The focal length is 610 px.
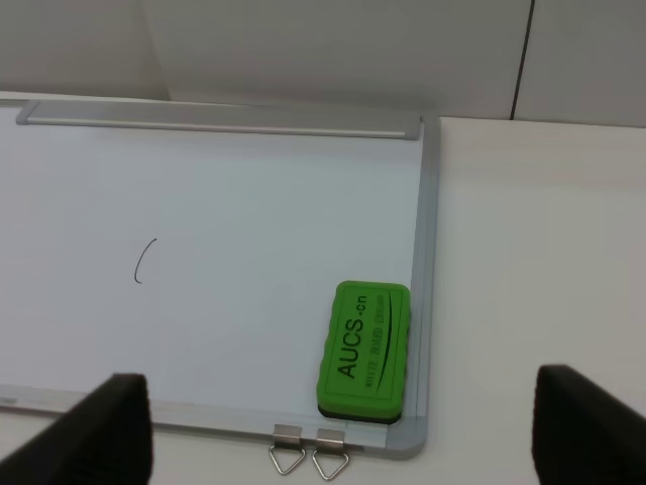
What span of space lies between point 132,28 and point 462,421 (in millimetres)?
516

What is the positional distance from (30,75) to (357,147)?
15.84 inches

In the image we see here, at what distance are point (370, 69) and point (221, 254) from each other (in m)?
0.25

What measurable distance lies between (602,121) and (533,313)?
26.8 cm

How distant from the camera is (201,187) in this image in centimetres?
57.9

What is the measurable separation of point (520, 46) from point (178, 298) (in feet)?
1.27

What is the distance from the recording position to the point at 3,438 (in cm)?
41.0

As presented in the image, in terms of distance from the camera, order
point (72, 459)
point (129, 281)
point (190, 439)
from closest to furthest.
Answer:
1. point (72, 459)
2. point (190, 439)
3. point (129, 281)

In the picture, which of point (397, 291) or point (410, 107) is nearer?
point (397, 291)

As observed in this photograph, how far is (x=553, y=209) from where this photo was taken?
1.770 ft

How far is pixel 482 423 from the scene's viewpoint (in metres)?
0.40

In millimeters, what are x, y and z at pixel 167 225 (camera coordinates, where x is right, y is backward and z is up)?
(-139, -543, 15)

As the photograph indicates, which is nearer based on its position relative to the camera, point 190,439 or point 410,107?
point 190,439

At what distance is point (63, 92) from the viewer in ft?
2.40

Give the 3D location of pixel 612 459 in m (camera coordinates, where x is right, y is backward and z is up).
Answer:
(0.044, -0.096, -0.033)

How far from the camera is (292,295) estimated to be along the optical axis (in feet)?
1.57

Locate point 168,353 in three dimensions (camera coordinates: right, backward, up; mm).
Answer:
(-114, -448, -80)

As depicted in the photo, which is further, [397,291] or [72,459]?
[397,291]

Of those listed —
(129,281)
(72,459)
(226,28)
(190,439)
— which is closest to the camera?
(72,459)

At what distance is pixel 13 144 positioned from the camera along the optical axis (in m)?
0.64

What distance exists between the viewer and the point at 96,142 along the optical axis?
2.078 feet

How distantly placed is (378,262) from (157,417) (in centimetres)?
20.4

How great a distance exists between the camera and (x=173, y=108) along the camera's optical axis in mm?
674
